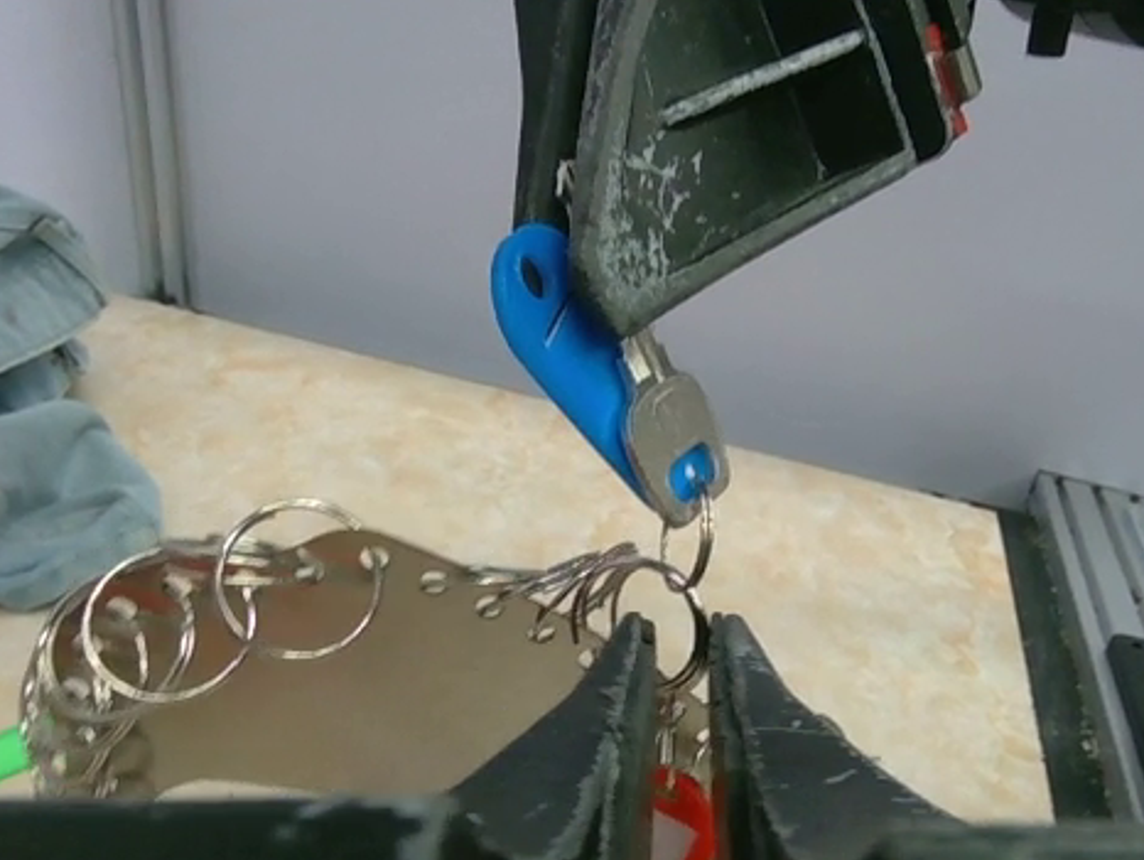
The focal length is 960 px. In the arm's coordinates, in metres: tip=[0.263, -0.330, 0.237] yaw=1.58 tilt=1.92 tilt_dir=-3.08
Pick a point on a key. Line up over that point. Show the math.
Key: pixel (666, 428)
Where the gripper would land: (683, 638)
Gap right in the picture ~ -0.007 m
Gap up in the picture ~ 0.004 m
Picture right, in the arm's axes = (cos(yaw), sin(yaw)) = (cos(1.58), sin(1.58)) = (-0.009, 1.000)
Picture up, in the arm's axes = (-sin(yaw), cos(yaw)) = (-1.000, -0.009)
Move = gap right * picture right + gap up * picture up = -0.007 * (-0.009, 1.000) + 0.004 * (-1.000, -0.009) = (-0.004, -0.007) m
New position = tip + move = (0.263, -0.330) + (-0.004, -0.007) = (0.259, -0.337) m
Length of the move = sqrt((-0.004)**2 + (-0.007)**2) = 0.008 m
Lined up to begin with (within 0.02 m)? 0.008 < 0.02, so yes
